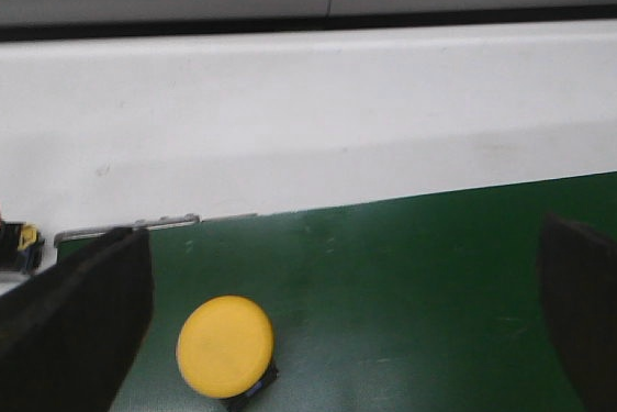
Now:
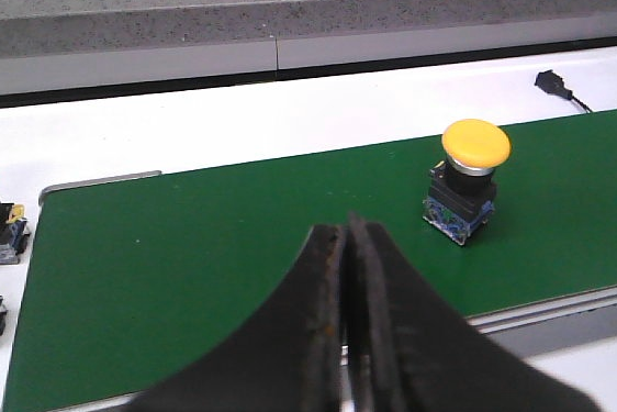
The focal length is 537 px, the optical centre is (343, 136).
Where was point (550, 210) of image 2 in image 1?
out of view
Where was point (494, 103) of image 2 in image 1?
[584, 90]
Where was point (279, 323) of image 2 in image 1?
on the gripper
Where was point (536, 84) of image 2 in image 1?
out of view
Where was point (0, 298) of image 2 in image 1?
hidden
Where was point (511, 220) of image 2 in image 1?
hidden
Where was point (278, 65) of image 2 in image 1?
[329, 10]
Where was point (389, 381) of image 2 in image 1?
on the gripper
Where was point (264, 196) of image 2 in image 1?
[326, 258]
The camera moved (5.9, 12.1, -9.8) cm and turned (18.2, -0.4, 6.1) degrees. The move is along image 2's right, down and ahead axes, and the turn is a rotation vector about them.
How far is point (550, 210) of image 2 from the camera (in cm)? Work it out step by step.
In image 1: out of view, so can't triangulate
Depth by eye ≈ 36.8 cm
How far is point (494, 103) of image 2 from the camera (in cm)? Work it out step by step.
In image 1: (584, 90)
Lens distortion: small
Without the rotation = (584, 90) rotated by (-18.2, 0.4, -6.1) degrees = (595, 236)
Disparity in y = 236 - 103 = 133 px
Pixels from centre = 236 - 136 = 100 px
Depth = (focal length · move down - pixels from centre · move ahead) / disparity = (537 · 12.1 - 100 · (-9.8)) / 133 = (6497.7 - (-980)) / 133 = 7477.7 / 133 = 56.2 cm
